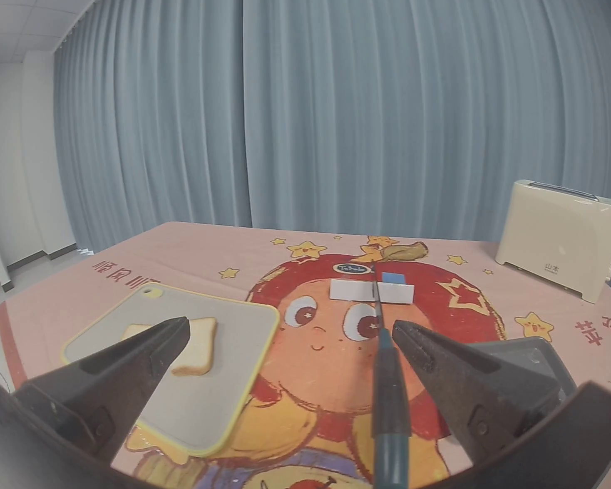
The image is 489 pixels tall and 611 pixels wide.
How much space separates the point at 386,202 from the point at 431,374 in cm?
94.9

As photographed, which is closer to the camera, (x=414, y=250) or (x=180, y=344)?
(x=180, y=344)

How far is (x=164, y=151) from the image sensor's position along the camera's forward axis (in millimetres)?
1139

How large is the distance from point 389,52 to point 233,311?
3.506 feet

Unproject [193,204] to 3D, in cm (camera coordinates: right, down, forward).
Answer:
(-70.1, -23.6, 123.4)

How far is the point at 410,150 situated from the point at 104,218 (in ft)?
8.388

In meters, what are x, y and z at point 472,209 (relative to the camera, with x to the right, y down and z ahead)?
(0.773, -0.141, 0.848)

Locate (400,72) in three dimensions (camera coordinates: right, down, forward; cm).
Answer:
(41.1, -70.0, 69.0)

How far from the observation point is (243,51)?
0.748m

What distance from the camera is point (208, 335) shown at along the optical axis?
0.232 metres

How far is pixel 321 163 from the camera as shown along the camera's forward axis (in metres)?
0.973

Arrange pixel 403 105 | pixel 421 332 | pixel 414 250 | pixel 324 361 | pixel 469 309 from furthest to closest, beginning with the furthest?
1. pixel 403 105
2. pixel 414 250
3. pixel 469 309
4. pixel 324 361
5. pixel 421 332

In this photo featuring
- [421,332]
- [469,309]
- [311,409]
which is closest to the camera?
[421,332]

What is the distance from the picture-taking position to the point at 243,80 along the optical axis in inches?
32.03

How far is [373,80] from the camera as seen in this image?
2.406 feet

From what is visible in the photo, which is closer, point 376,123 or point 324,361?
point 324,361

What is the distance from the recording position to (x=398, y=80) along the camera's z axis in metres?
0.708

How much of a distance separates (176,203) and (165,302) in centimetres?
123.0

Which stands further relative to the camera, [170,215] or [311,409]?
[170,215]

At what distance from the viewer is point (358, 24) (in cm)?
64.4

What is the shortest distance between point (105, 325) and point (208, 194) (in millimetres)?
1045

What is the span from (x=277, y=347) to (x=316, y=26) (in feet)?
3.914

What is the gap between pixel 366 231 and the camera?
3.331ft
